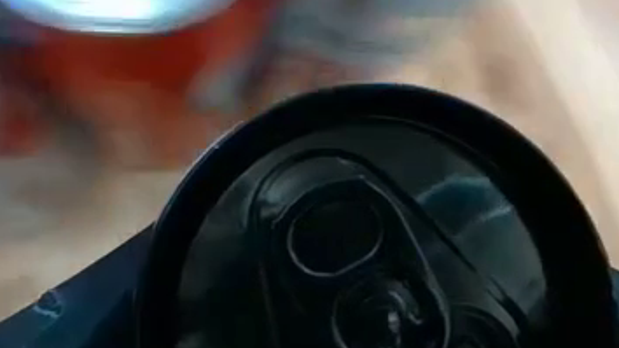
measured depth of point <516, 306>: 3 in.
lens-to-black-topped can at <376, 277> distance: 3 in.
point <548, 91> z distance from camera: 10 in.
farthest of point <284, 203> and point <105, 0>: Point <105, 0>.
